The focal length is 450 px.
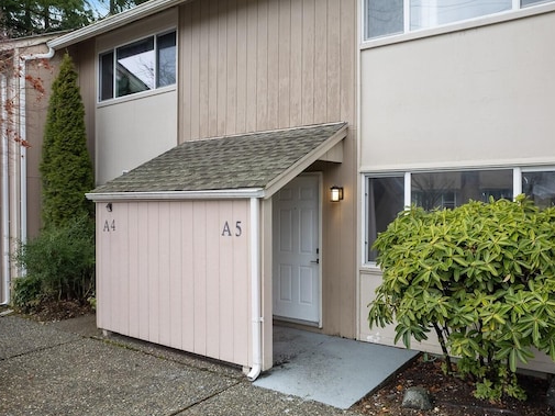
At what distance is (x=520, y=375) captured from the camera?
4.84 m

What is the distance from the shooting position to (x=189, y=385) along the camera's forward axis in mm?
4716

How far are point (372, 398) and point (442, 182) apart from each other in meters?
2.73

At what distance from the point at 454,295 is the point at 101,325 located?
202 inches

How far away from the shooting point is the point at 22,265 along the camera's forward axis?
339 inches

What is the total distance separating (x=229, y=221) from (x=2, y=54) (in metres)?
6.82

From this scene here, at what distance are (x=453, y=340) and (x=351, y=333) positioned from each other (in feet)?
7.66

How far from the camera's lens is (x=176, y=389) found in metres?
4.64

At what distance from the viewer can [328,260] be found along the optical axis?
6352 millimetres

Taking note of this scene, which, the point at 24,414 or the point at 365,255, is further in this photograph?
the point at 365,255

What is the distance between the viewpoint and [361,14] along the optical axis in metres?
6.12

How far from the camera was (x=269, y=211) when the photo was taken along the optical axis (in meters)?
5.01

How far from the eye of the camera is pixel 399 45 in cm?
584

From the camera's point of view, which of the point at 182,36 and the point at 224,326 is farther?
the point at 182,36

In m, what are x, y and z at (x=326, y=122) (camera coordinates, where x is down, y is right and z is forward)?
(-1.23, 0.72, 6.46)

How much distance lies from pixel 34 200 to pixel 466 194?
337 inches

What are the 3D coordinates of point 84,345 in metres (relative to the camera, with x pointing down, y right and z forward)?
(1.89, -2.64, 6.32)

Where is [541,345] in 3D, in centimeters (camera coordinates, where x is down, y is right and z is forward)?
(113, 217, 354)

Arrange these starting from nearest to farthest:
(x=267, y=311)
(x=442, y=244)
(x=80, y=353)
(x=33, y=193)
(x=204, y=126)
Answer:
(x=442, y=244) → (x=267, y=311) → (x=80, y=353) → (x=204, y=126) → (x=33, y=193)

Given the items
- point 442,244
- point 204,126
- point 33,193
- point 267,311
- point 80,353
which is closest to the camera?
point 442,244

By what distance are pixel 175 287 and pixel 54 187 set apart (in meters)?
4.71

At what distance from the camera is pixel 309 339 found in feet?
20.2

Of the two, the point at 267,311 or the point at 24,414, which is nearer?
the point at 24,414
